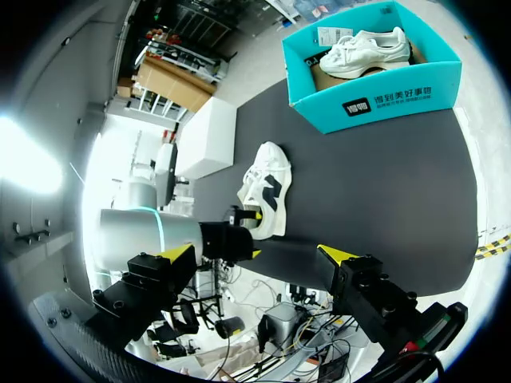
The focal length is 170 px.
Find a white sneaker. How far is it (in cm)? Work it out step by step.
Location: (267, 179)
Edge pixels: (257, 240), (270, 142)
Size in the image = √((270 − 257)² + (240 − 142)²) = 99 px
Physical size ≈ 27.6 cm
Distance from the camera = focal length × physical size ÷ size in the image = 170 × 27.6 ÷ 99 = 47.4 cm
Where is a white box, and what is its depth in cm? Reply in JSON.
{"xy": [206, 143], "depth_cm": 62.1}
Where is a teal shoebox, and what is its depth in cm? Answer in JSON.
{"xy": [355, 96], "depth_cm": 24.6}
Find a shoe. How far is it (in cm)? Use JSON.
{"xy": [348, 60], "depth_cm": 29.3}
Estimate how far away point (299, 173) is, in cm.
46.1
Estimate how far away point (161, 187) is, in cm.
176.2
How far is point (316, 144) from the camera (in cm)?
43.3
